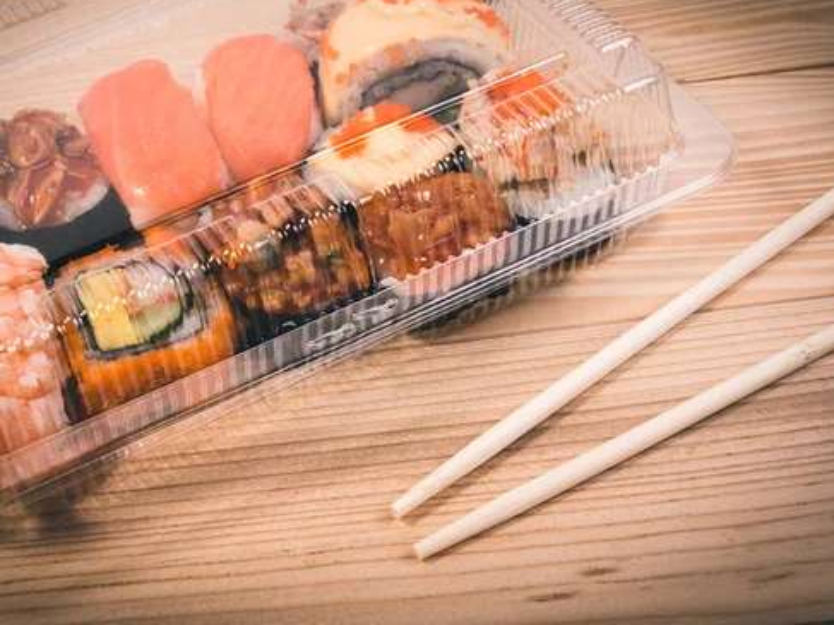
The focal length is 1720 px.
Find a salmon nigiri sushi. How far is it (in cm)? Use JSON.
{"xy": [151, 141], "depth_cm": 51.3}
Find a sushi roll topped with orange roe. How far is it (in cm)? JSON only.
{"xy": [406, 40], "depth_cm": 52.6}
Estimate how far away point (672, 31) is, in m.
0.614
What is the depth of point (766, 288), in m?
0.520
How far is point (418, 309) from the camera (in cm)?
51.2
